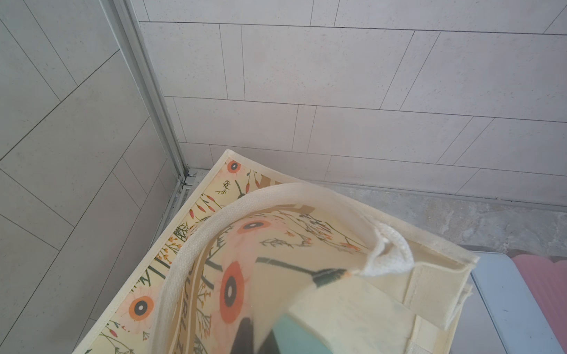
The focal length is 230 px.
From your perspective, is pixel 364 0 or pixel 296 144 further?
pixel 296 144

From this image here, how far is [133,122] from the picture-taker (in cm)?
42.6

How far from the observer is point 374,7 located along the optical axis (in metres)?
0.367

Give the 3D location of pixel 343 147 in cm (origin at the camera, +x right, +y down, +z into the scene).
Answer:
(12.9, -6.0, 54.9)

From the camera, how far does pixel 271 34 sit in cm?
39.0

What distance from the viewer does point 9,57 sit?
0.228 meters

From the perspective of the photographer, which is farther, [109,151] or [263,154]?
[263,154]

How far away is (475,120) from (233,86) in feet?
1.515

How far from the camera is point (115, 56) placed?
1.224 feet

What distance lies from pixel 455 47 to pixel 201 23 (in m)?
0.398

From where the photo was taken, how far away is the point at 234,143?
0.554m

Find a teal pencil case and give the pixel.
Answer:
(306, 352)

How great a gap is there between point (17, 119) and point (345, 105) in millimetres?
488

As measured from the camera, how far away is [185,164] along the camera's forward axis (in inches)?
23.89

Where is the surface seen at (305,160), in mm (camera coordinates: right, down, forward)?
(50, -36, 580)

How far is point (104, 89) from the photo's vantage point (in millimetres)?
353

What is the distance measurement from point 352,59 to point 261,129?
212 millimetres

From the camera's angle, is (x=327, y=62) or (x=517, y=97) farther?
(x=517, y=97)
